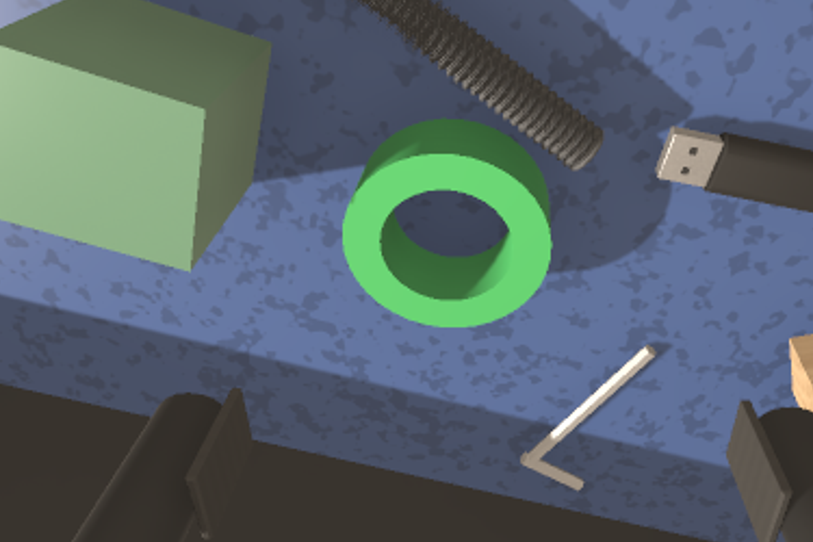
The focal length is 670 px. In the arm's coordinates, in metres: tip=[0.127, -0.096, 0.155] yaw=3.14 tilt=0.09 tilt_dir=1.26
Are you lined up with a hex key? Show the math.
Hex key: at (579, 417)
Spot straight below the gripper: (502, 210)
Gap right in the image ≈ 0.026 m
Gap up in the image ≈ -0.085 m
Image right, in the arm's axes = (cos(yaw), sin(yaw)) = (cos(3.14), sin(3.14)) = (-1.000, 0.002)
Image up, in the arm's axes = (-sin(yaw), cos(yaw)) = (-0.002, -1.000)
Move = gap right × image right + gap up × image up = 0.026 × (-1.000, 0.002) + (-0.085) × (-0.002, -1.000) = (-0.026, 0.085) m
Target = tip + move = (0.127, -0.096) + (-0.026, 0.085) = (0.101, -0.011) m
Distance to move = √((-0.026)² + 0.085²) = 0.089 m
Lined up (within 0.02 m)? 0.089 ≥ 0.02, so no
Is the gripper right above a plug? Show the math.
Plug: at (759, 170)
Spot straight below the gripper: (502, 210)
Gap right in the image ≈ 0.060 m
Gap up in the image ≈ 0.007 m
Image right, in the arm's axes = (cos(yaw), sin(yaw)) = (cos(3.14), sin(3.14)) = (-1.000, 0.002)
Image up, in the arm's axes = (-sin(yaw), cos(yaw)) = (-0.002, -1.000)
Move = gap right × image right + gap up × image up = 0.060 × (-1.000, 0.002) + 0.007 × (-0.002, -1.000) = (-0.060, -0.007) m
Target = tip + move = (0.127, -0.096) + (-0.060, -0.007) = (0.067, -0.103) m
Distance to move = √((-0.060)² + (-0.007)²) = 0.060 m
Lined up (within 0.02 m)? 0.060 ≥ 0.02, so no
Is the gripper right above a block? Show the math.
Block: at (122, 124)
Spot straight below the gripper: (502, 210)
Gap right in the image ≈ -0.070 m
Gap up in the image ≈ 0.028 m
Image right, in the arm's axes = (cos(yaw), sin(yaw)) = (cos(3.14), sin(3.14)) = (-1.000, 0.002)
Image up, in the arm's axes = (-sin(yaw), cos(yaw)) = (-0.002, -1.000)
Move = gap right × image right + gap up × image up = -0.070 × (-1.000, 0.002) + 0.028 × (-0.002, -1.000) = (0.070, -0.028) m
Target = tip + move = (0.127, -0.096) + (0.070, -0.028) = (0.197, -0.124) m
Distance to move = √(0.070² + (-0.028)²) = 0.075 m
Lined up (within 0.02 m)? 0.075 ≥ 0.02, so no
